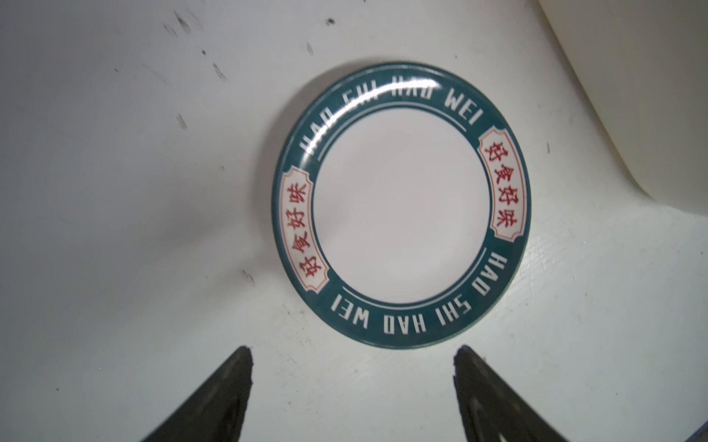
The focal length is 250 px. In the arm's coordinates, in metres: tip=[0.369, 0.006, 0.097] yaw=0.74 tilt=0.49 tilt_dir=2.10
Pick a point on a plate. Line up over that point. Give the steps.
Plate: at (402, 190)
Spot straight below the gripper: (337, 296)
Offset right in the image ≈ 0.050 m
Offset up in the image ≈ 0.070 m
Image right, in the arm's axes = (cos(yaw), sin(yaw)) = (cos(0.74), sin(0.74)) = (0.738, 0.674)
Image up, in the arm's axes = (-sin(yaw), cos(yaw)) = (-0.674, 0.738)
Move = offset right × image right + offset up × image up = 0.050 × (0.738, 0.674) + 0.070 × (-0.674, 0.738) = (-0.010, 0.085) m
New position = tip + move = (0.369, 0.006) + (-0.010, 0.085) = (0.359, 0.091) m
Length of the move = √((-0.010)² + 0.085²) = 0.086 m
Lined up before the move (within 0.02 m)? 0.086 ≥ 0.02, so no
